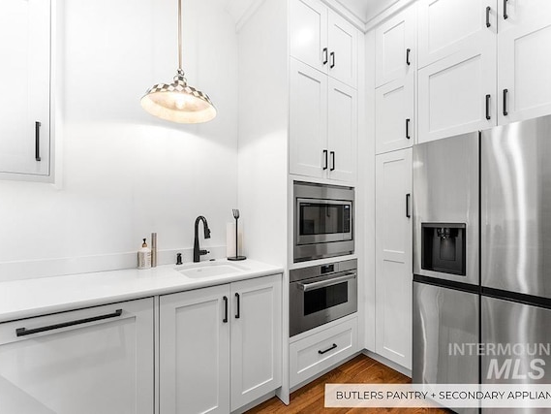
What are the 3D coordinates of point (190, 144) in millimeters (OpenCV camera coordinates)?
(-682, -498, 2169)

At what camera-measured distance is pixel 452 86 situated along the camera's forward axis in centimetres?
181

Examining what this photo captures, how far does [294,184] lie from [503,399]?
1.73m

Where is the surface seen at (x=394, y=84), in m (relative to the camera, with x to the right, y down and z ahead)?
(0.97, -0.99, 2.16)

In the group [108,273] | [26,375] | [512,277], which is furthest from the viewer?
[108,273]

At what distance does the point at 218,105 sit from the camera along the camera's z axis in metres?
2.32

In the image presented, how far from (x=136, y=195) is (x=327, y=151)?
1.47 m

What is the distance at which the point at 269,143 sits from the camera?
2.05 m

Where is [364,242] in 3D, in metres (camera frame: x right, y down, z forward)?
(0.80, 0.32, 2.40)

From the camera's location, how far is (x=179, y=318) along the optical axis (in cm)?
146

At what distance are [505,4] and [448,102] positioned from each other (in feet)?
1.87

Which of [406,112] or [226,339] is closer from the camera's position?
[226,339]

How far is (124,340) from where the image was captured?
130 cm

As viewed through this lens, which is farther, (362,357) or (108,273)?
(362,357)

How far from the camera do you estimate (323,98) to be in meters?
2.11

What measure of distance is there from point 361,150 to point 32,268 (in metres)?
2.48

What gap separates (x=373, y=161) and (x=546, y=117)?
3.72 feet

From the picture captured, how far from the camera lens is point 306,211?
2011 mm

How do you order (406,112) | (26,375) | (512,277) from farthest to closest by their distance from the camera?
(406,112), (512,277), (26,375)

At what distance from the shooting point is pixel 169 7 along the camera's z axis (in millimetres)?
2100

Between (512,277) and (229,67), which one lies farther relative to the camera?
(229,67)

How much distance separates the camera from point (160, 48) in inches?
80.9

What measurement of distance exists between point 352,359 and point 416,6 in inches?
116
